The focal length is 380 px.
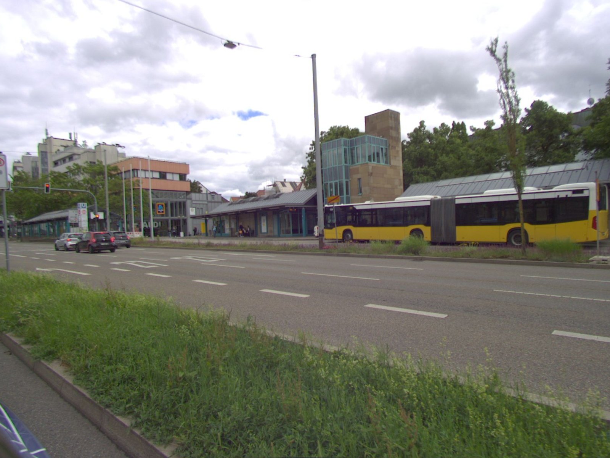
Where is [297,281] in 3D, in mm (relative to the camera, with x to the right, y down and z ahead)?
(-173, 1288, 9662)

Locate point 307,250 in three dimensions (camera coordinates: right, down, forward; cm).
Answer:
(15, 112, 2064)

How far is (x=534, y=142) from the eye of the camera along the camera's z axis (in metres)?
41.9

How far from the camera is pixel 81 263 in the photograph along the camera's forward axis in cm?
1553

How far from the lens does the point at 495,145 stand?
43.3 m

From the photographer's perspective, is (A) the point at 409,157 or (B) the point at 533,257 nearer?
(B) the point at 533,257

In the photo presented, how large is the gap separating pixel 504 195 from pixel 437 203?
381 centimetres

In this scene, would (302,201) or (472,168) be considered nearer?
(302,201)

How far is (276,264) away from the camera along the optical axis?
46.3 ft

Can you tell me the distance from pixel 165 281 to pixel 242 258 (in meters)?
7.53

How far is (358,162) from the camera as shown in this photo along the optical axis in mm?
34125

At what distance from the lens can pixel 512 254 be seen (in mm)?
14580

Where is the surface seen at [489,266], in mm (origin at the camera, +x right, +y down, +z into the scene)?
(6015, 1172, 12328)

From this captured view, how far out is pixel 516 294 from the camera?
7.26m

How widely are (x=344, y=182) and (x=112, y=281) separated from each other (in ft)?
87.6

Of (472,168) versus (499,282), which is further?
(472,168)

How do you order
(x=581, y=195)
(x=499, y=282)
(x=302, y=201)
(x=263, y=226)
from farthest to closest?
(x=263, y=226), (x=302, y=201), (x=581, y=195), (x=499, y=282)

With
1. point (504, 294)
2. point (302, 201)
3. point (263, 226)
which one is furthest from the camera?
point (263, 226)

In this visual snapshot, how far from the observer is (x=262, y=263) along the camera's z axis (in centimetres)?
1442

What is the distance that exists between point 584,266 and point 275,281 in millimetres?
9661

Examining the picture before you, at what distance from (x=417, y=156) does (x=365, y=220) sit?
92.7 feet

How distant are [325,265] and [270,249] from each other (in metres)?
9.88

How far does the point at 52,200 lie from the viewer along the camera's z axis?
75.0 meters
